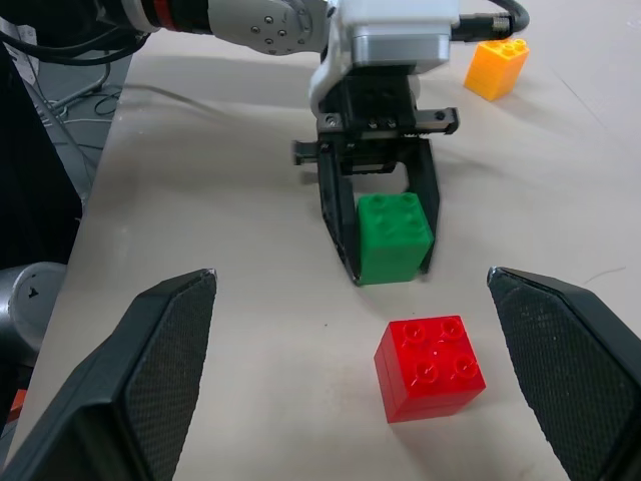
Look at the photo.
How much extra distance from the camera does the spot at pixel (174, 205) have compared with the spot at pixel (26, 409)?
A. 4.0 cm
B. 11.4 cm
C. 5.7 cm
D. 8.1 cm
=> C
Would you say the spot at pixel (432, 25) sits under 8 cm away from the camera?
A. Yes
B. No
=> B
Is the distance from the camera to the spot at pixel (446, 462) greater than the distance to the spot at pixel (393, 258)?
A. No
B. Yes
=> A
In this picture, how far from the camera is the spot at pixel (90, 23)?
A. 12.6 cm
B. 9.0 cm
C. 25.0 cm
D. 17.8 cm
=> C
Depth to the spot at pixel (128, 338), please.
A. 52.4 cm
B. 13.0 cm
C. 6.5 cm
D. 26.1 cm
=> C
